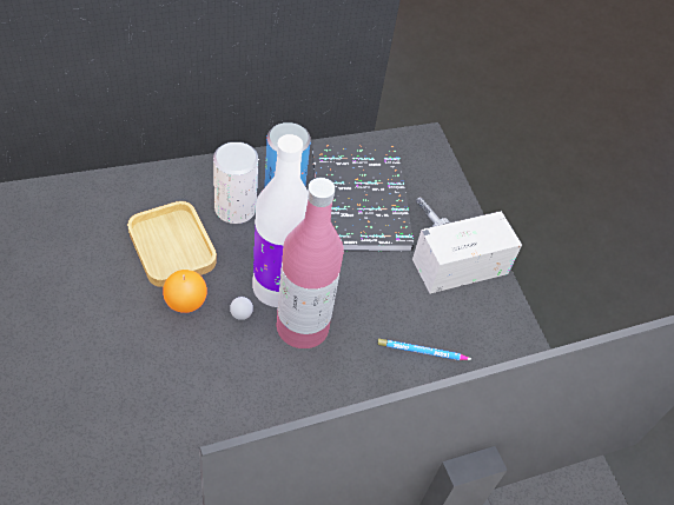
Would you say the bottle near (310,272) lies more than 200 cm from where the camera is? no
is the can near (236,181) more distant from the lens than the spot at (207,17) no
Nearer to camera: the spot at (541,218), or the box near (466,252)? box near (466,252)
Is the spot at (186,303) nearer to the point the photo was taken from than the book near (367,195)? yes
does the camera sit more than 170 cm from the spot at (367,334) no
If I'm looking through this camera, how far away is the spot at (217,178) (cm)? 120.0
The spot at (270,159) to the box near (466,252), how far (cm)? 32.3
